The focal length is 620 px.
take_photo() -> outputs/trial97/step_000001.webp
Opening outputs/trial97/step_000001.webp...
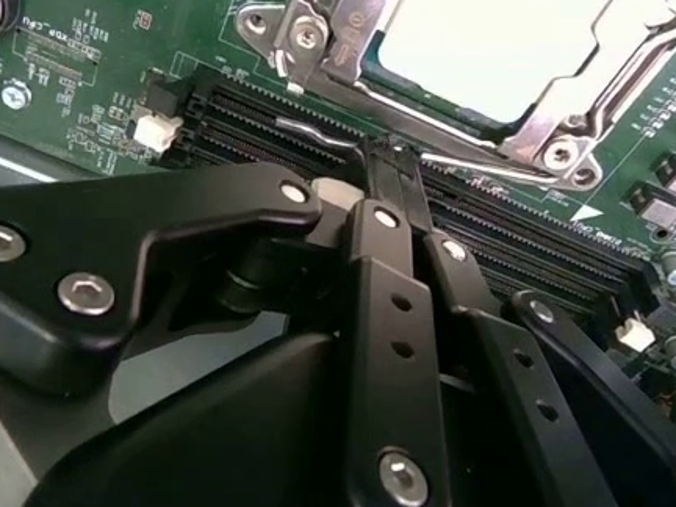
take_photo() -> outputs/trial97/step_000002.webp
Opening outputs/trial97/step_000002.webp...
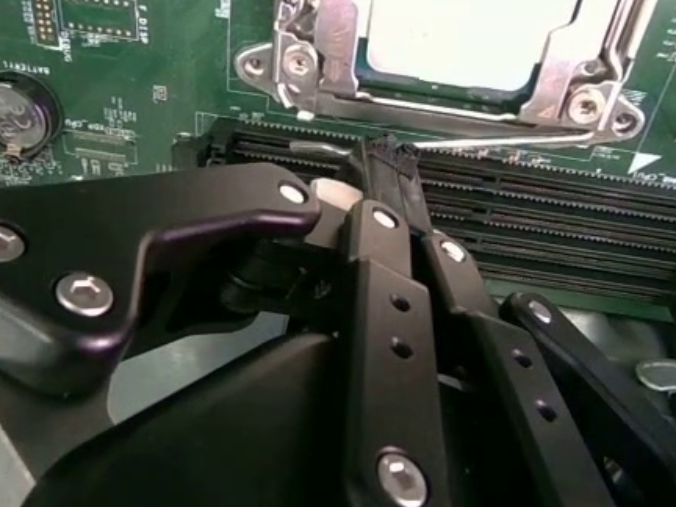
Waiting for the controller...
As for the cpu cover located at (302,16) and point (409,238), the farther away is the cpu cover located at (302,16).
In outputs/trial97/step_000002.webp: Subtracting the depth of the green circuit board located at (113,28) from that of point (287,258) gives -4.5 cm.
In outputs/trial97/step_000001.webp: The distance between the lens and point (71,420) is 7.0 cm.
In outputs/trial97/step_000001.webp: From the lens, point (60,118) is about 16.7 cm away.
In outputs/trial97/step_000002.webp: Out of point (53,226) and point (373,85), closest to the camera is point (53,226).
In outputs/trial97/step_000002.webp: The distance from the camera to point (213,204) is 9.7 cm.
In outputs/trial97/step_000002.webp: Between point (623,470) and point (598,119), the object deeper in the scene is point (598,119).
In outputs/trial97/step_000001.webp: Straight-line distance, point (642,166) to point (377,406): 12.4 cm.
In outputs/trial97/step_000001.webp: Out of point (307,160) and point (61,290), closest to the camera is point (61,290).
